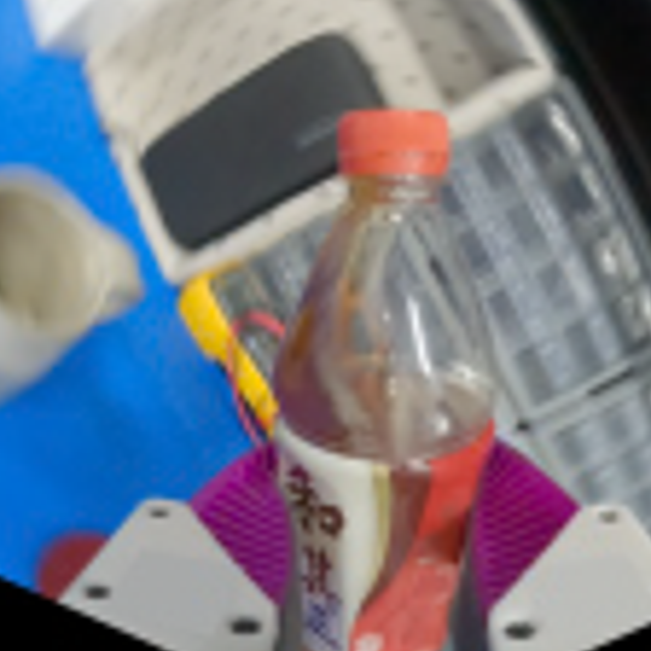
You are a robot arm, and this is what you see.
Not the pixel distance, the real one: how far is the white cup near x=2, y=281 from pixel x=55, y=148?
182 millimeters
